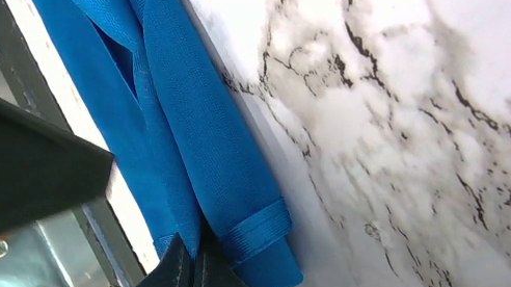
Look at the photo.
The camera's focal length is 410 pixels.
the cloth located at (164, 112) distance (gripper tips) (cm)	5.1
